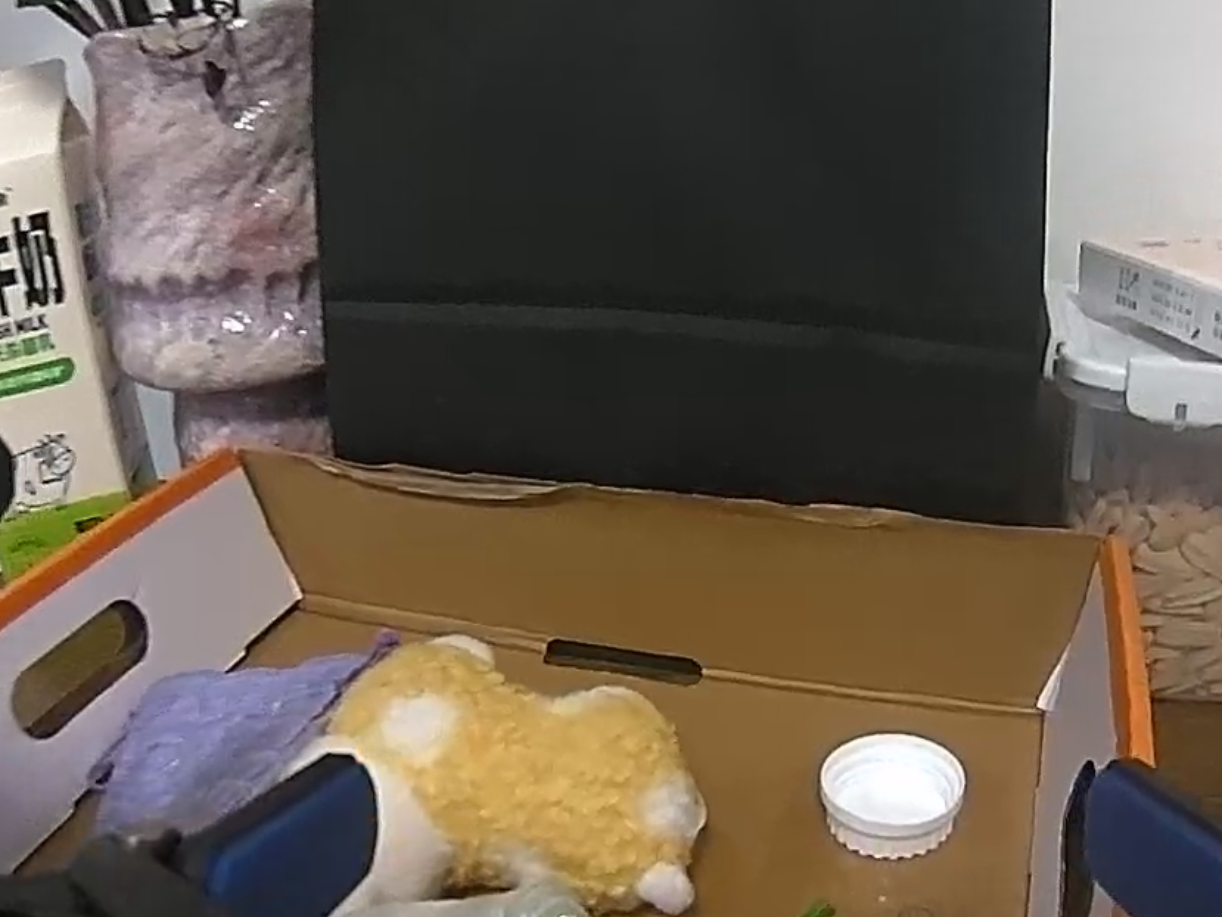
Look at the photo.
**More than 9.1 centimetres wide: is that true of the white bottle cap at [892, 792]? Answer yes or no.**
no

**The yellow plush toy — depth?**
25.7 centimetres

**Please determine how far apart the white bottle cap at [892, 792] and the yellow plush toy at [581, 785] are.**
9.3 centimetres

